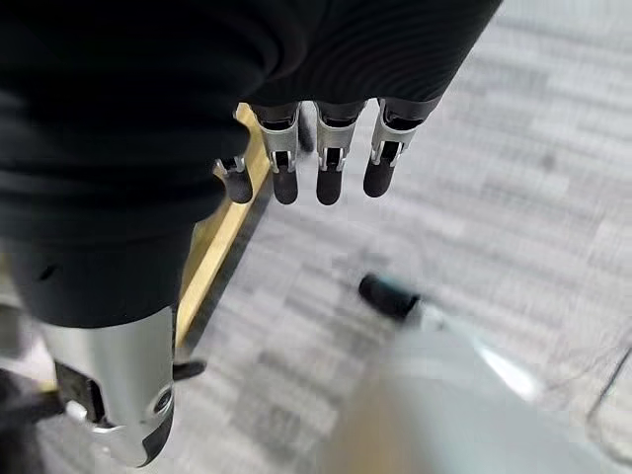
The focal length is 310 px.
Let me know whether point 164,389 is farther from the camera than 15 cm. Reply YES or NO.
NO.
Which is closer: point 369,451, point 503,155?
That's point 369,451.
Determine whether point 395,317 is located at a distance greater than 140 cm from the camera. Reply YES or NO.
NO.
Need depth of point 613,368 from the camera. Report lengths in centimeters.
Depth: 52.2 cm.
